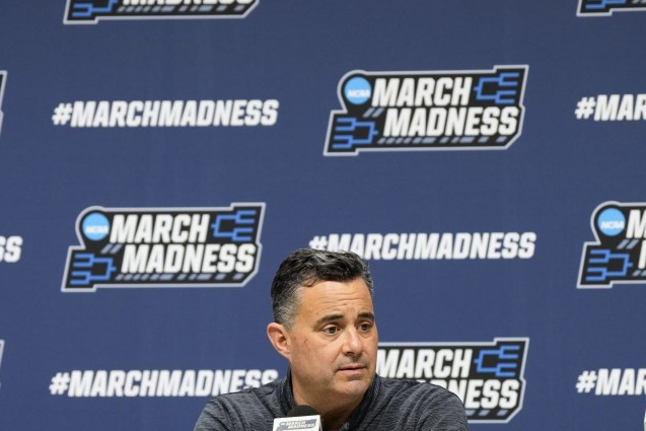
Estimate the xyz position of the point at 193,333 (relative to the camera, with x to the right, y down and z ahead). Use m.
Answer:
(-0.51, 0.47, 9.82)

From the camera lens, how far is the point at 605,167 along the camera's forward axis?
9.73 metres

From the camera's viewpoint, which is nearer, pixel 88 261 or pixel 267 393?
pixel 267 393

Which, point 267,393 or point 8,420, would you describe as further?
point 8,420

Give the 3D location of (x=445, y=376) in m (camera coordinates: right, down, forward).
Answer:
(0.47, 0.62, 9.59)

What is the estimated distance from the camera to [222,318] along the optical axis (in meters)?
9.82

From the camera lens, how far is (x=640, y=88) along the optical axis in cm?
980

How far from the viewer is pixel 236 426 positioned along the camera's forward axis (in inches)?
261

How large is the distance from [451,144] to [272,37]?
2.90 feet

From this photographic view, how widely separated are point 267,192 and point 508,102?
3.36 feet

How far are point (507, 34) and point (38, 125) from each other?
194 centimetres

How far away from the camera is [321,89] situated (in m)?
10.1

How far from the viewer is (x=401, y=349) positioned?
9.66 metres

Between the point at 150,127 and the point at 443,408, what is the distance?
379 cm

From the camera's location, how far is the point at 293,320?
265 inches

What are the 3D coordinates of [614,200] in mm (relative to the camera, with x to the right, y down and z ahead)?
(1136, -59, 9704)

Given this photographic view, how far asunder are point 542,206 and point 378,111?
2.54 ft

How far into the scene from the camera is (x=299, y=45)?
399 inches

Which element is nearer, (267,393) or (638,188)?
(267,393)

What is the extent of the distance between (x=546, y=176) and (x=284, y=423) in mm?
4705

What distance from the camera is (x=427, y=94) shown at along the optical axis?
9952 mm
